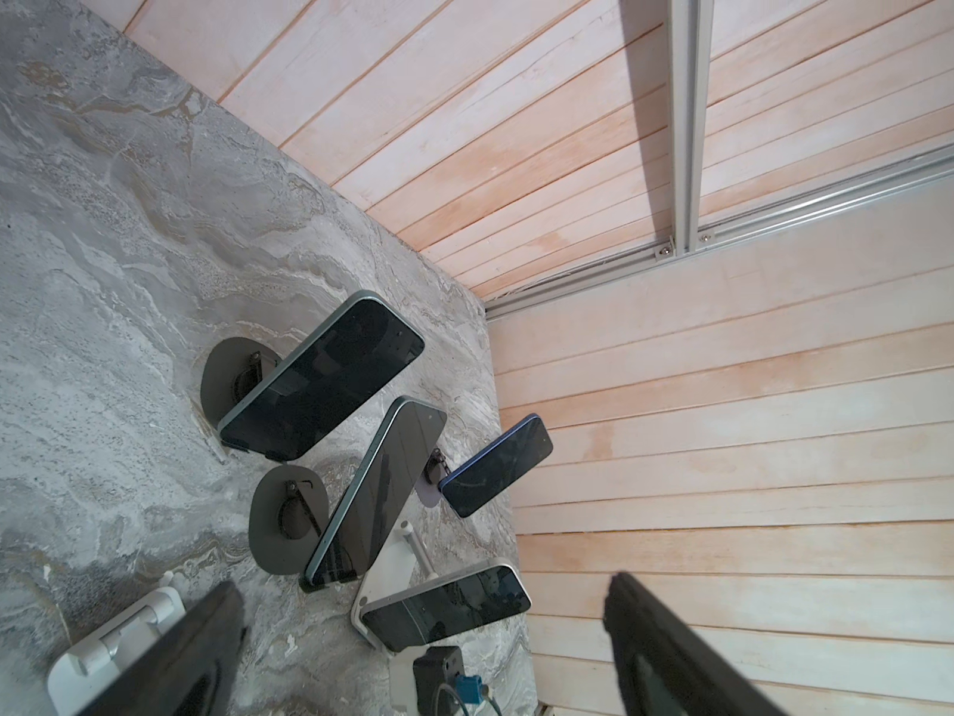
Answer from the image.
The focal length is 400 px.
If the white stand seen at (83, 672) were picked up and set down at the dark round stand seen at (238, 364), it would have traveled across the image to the right.
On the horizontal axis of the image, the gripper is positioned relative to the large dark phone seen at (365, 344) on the right.
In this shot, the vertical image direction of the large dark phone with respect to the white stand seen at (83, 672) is up.
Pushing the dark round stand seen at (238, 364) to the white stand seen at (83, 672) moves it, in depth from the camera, closer
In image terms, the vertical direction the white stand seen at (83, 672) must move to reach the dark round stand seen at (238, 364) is up.
